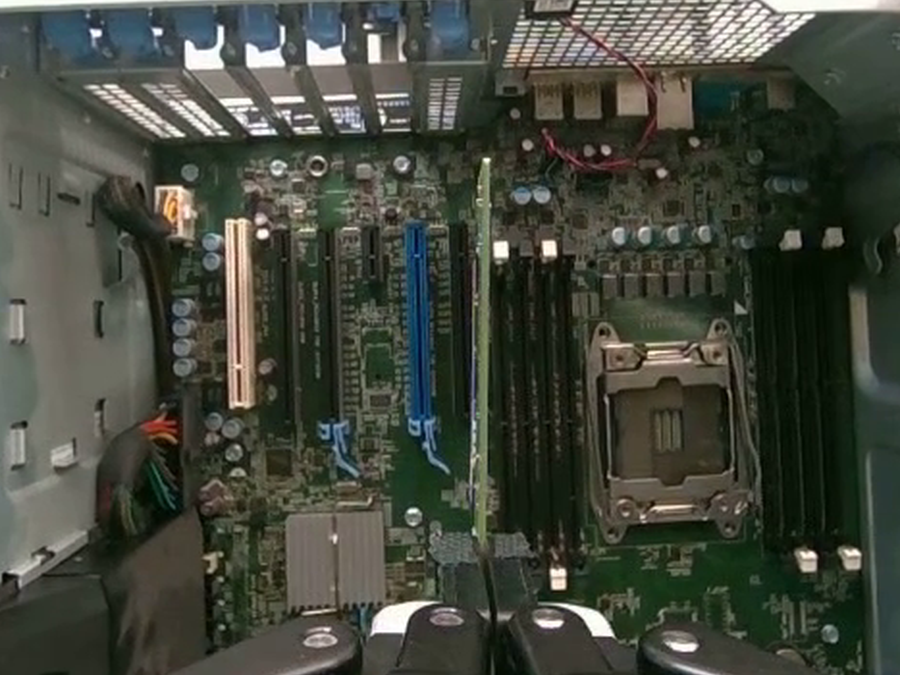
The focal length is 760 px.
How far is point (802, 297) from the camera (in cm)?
36.1
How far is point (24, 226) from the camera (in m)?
0.241
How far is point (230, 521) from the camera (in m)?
0.350
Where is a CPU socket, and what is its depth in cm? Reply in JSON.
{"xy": [661, 405], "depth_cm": 35.5}
